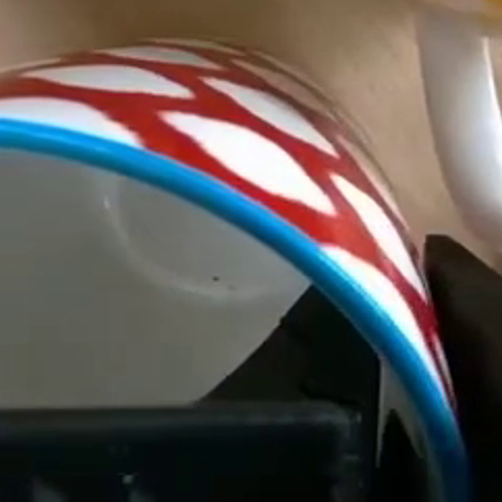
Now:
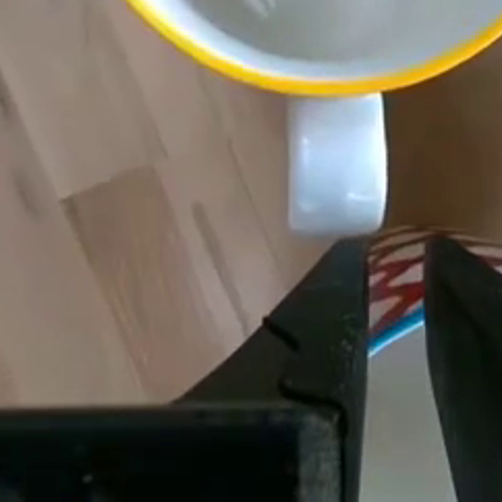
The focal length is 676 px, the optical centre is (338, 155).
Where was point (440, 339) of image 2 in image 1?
on the gripper
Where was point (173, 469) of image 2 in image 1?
on the gripper
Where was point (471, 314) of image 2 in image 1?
on the gripper
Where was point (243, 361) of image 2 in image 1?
on the gripper
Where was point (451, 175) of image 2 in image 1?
out of view
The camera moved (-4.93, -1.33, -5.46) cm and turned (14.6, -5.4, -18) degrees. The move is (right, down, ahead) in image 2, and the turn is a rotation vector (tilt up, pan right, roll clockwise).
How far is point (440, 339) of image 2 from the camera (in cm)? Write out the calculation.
Match in image 1: it moves with the camera, so can't triangulate
Depth: about 9.3 cm
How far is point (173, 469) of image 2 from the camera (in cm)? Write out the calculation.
Match in image 1: it moves with the camera, so can't triangulate
Depth: about 3.5 cm
